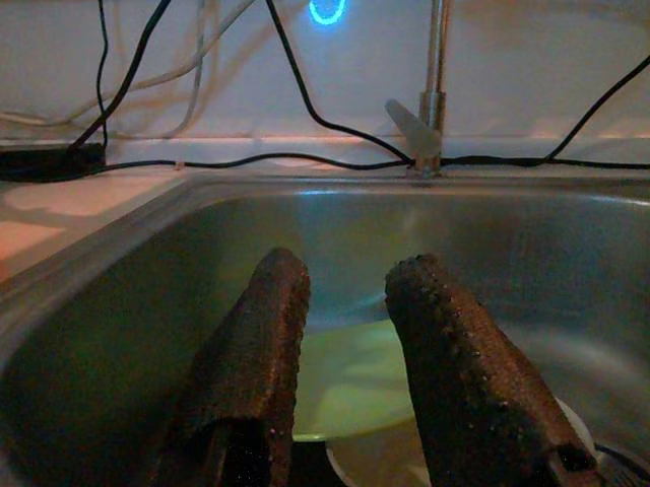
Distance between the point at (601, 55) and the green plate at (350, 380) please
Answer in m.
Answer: 0.428 m
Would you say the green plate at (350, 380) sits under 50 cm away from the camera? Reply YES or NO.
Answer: YES
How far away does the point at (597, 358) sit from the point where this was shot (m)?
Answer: 0.396 m
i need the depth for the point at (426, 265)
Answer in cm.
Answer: 9.3 cm
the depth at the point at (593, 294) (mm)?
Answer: 395 mm
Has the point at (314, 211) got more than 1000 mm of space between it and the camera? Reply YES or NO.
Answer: NO
